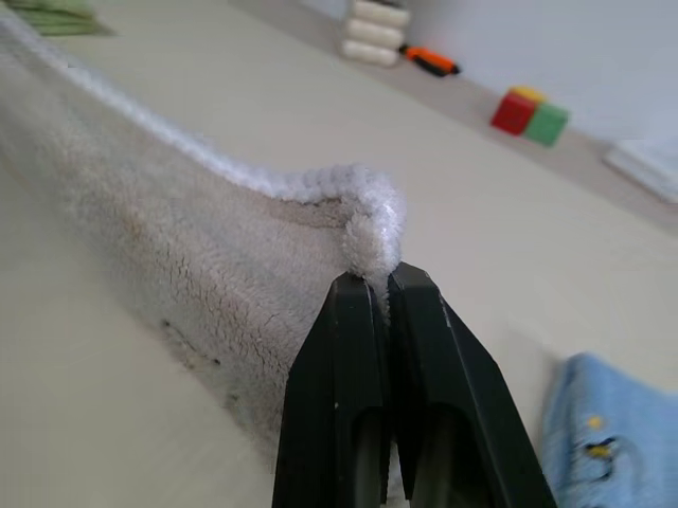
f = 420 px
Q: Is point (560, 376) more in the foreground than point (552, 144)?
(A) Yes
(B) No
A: A
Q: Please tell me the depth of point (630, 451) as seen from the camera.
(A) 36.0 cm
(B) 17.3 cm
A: B
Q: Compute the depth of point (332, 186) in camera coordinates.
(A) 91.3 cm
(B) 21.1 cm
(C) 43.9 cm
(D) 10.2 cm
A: D
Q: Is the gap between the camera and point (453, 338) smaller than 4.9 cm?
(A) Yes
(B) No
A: B
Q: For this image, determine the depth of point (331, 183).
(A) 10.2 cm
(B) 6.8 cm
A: A
